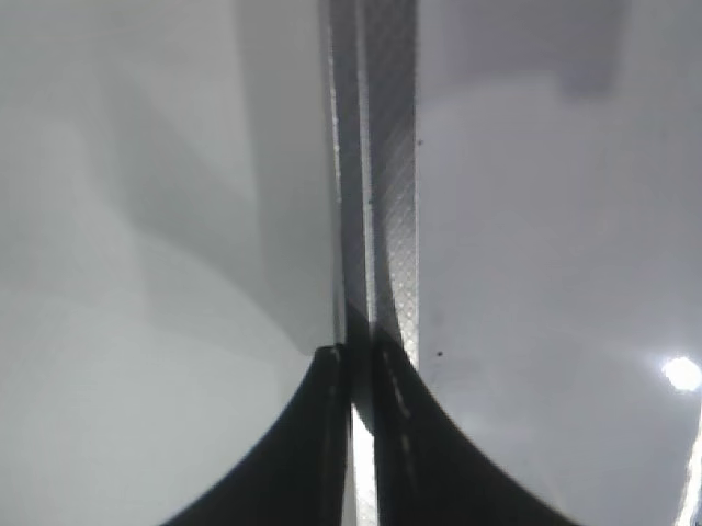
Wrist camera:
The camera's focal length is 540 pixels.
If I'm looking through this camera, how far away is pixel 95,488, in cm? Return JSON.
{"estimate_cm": 15.3}
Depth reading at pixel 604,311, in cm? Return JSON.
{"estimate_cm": 15.1}
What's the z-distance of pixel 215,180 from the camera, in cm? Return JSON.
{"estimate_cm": 12.4}
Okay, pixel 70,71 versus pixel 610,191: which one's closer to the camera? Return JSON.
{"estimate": "pixel 70,71"}
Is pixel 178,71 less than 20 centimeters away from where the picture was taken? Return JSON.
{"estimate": true}
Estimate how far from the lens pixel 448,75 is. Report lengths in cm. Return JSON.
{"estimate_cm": 12.1}
